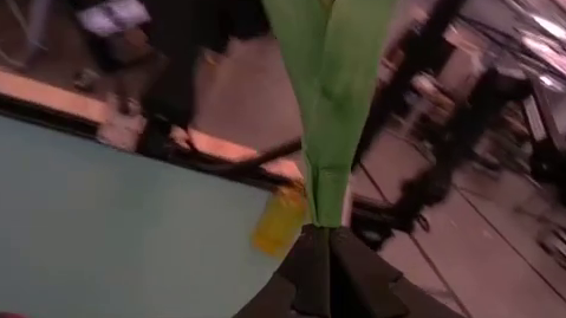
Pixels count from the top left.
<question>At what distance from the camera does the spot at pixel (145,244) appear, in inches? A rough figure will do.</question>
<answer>Its depth is about 20 in.</answer>
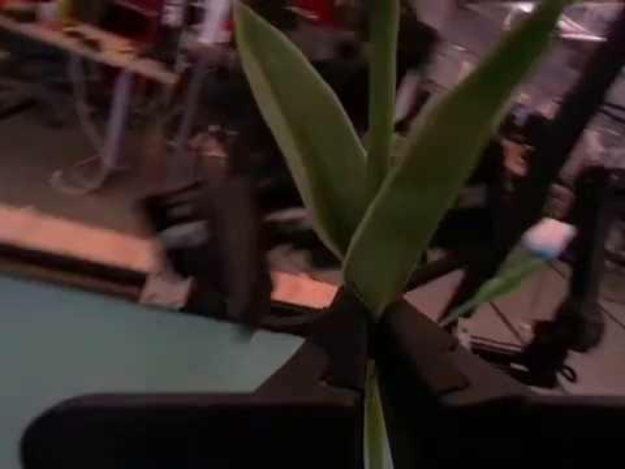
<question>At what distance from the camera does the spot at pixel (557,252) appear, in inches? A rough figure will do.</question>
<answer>Its depth is about 16 in.</answer>
